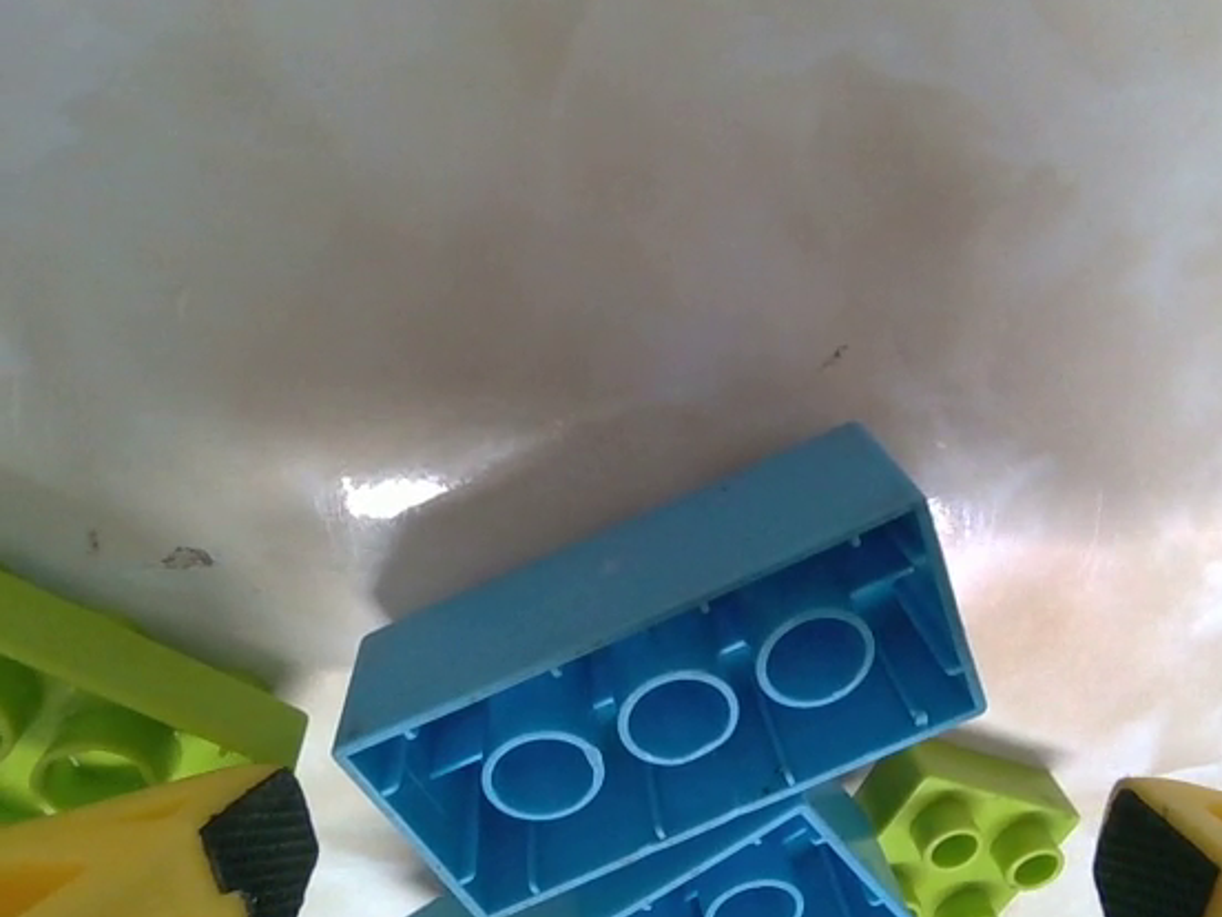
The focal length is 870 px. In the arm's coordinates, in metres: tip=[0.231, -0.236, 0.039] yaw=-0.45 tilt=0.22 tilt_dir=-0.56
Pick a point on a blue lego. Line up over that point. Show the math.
Blue lego: pixel (667, 667)
Going straight down, the gripper lands at: (690, 776)
Gap right in the image ≈ -0.002 m
Gap up in the image ≈ 0.016 m
Image right, in the arm's axes = (cos(yaw), sin(yaw)) = (cos(-0.45), sin(-0.45)) = (0.900, -0.435)
Image up, in the arm's axes = (-sin(yaw), cos(yaw)) = (0.435, 0.900)
Move = gap right × image right + gap up × image up = -0.002 × (0.900, -0.435) + 0.016 × (0.435, 0.900) = (0.005, 0.015) m
Target = tip + move = (0.231, -0.236) + (0.005, 0.015) = (0.236, -0.221) m
Length of the move = √(0.005² + 0.015²) = 0.016 m
Already lined up (within 0.02 m)? 0.016 < 0.02, so yes
